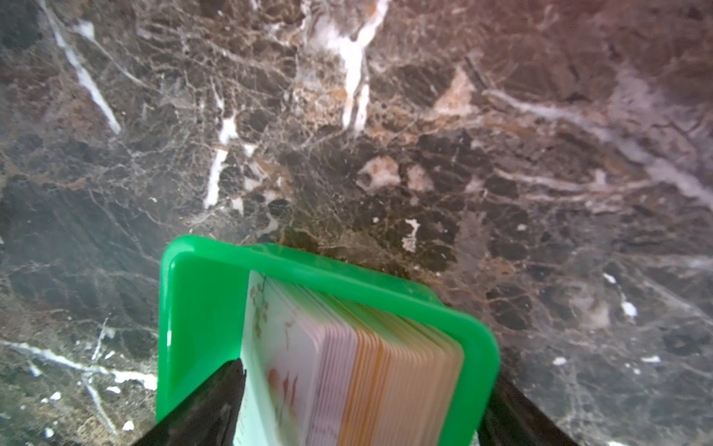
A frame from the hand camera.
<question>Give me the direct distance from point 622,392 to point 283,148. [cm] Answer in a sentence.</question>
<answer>The 3D distance between point 622,392 and point 283,148 comes to 15.9 centimeters.</answer>
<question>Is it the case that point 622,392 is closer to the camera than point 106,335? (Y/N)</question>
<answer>Y.</answer>
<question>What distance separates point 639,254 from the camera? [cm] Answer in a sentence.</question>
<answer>Point 639,254 appears at a camera distance of 8.6 centimeters.</answer>
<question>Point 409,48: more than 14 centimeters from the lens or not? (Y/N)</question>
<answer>N.</answer>
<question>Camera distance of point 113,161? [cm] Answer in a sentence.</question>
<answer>Point 113,161 appears at a camera distance of 12.0 centimeters.</answer>
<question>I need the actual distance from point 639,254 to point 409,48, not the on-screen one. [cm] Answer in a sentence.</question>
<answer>The estimated distance from point 409,48 to point 639,254 is 10.4 centimeters.</answer>
